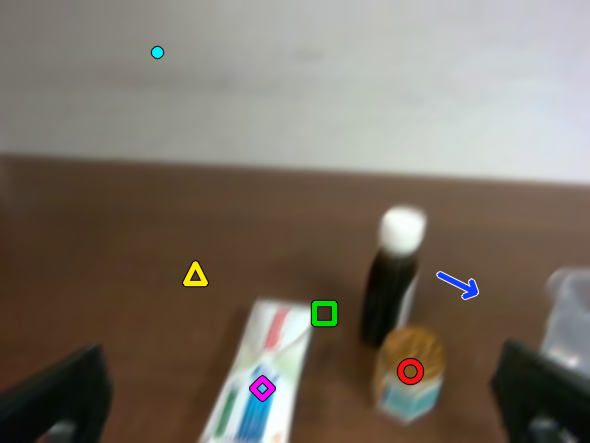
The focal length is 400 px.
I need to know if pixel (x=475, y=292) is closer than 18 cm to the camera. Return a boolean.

false

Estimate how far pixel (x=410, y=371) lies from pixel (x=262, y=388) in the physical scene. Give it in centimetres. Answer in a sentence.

Going straight from pixel (x=262, y=388) to pixel (x=410, y=371) covers 9.6 cm.

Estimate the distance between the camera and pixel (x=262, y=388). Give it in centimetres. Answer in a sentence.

The photo places pixel (x=262, y=388) at a depth of 26.0 cm.

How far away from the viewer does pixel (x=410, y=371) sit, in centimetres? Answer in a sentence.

In camera coordinates, pixel (x=410, y=371) has a depth of 25.5 cm.

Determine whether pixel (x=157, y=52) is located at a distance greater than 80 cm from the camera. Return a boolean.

false

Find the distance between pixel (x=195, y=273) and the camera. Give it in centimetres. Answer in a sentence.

In camera coordinates, pixel (x=195, y=273) has a depth of 41.1 cm.

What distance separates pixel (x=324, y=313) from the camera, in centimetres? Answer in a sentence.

From the viewpoint of this photo, pixel (x=324, y=313) is 36.5 cm away.

